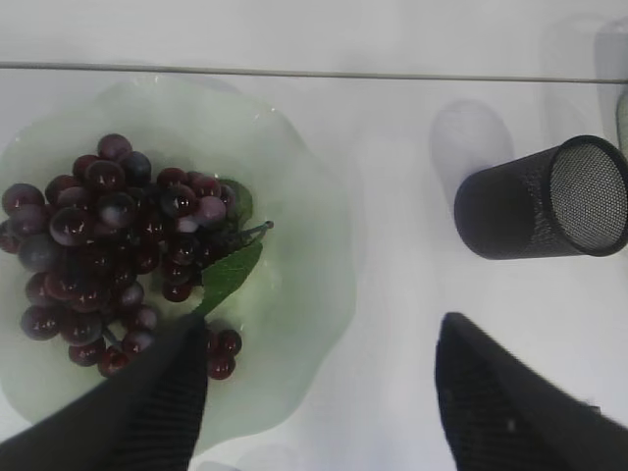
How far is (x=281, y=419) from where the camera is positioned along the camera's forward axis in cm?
33.6

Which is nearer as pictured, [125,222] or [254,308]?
[125,222]

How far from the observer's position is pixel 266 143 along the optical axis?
32.4 cm

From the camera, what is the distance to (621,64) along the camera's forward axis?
503mm

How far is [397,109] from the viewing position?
1.327 feet

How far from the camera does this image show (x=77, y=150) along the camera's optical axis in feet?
0.949

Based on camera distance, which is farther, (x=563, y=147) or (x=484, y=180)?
(x=484, y=180)

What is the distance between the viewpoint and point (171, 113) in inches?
11.97

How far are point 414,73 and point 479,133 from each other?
0.080m

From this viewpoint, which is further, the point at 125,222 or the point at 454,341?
the point at 125,222

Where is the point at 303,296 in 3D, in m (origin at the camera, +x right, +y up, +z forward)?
(-0.007, -0.054, 0.338)

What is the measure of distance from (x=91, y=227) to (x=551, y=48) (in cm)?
44.6

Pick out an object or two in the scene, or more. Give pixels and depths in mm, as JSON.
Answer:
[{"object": "grape", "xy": [108, 250], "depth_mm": 251}]

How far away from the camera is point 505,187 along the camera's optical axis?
35.8 cm

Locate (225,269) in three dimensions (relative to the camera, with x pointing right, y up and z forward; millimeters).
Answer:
(-50, -28, 273)

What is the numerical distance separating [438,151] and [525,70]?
0.131m

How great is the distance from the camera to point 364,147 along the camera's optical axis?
39.0cm

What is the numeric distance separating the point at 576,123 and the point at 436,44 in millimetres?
166
